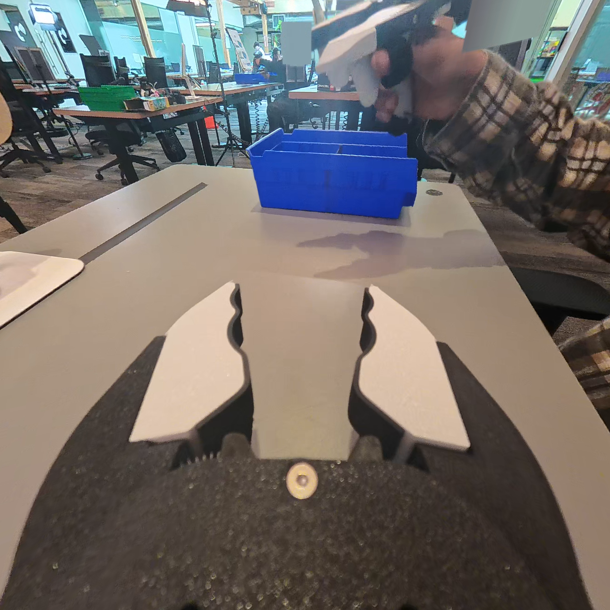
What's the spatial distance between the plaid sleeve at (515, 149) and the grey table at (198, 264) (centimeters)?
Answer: Best guess: 41.7 cm.
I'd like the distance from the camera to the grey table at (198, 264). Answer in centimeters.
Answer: Estimated at 36.2 cm.
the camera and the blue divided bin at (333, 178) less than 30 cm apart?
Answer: No.
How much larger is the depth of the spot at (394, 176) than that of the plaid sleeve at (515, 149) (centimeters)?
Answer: My estimate is 11.5 cm.
